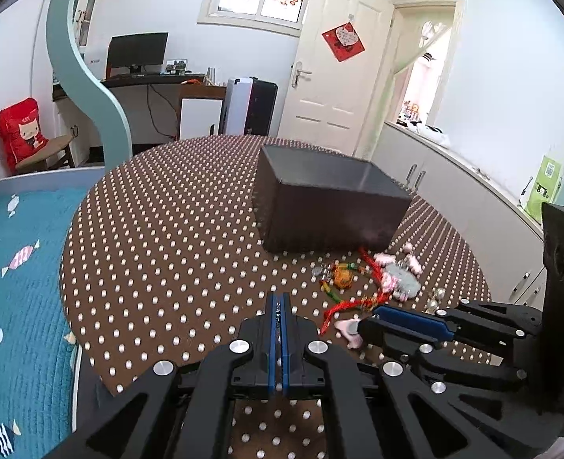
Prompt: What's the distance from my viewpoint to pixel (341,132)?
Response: around 86.4 inches

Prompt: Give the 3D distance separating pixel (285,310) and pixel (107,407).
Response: around 3.2 inches

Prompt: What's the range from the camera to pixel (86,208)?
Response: around 7.9 inches

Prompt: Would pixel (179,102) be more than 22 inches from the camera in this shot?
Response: yes

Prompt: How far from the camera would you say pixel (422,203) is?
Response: around 16.1 inches

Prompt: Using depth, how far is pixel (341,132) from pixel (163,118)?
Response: around 65.9 inches

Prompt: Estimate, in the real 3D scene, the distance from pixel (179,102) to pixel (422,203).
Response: around 58.1 inches

